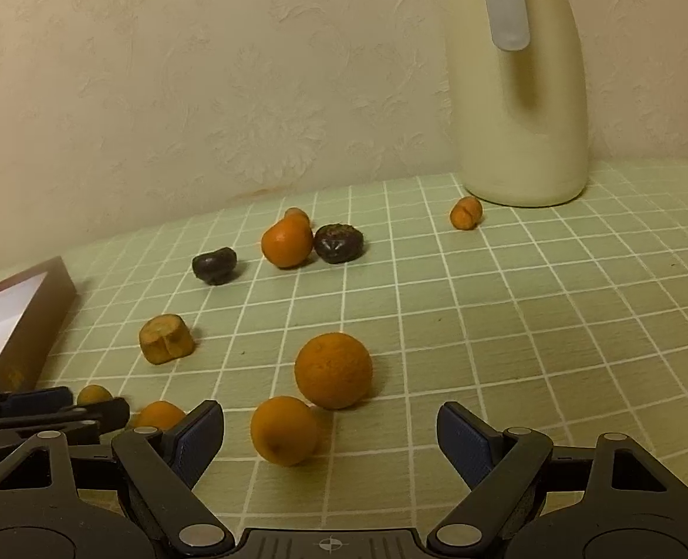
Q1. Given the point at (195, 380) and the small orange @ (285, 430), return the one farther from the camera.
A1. point at (195, 380)

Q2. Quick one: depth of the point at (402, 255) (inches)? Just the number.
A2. 13.2

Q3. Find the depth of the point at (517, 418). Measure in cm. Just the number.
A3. 19.1

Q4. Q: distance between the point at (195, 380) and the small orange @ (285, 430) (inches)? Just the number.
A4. 3.9

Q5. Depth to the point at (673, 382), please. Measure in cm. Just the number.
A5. 18.0

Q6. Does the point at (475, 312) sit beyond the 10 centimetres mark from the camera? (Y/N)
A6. Y.

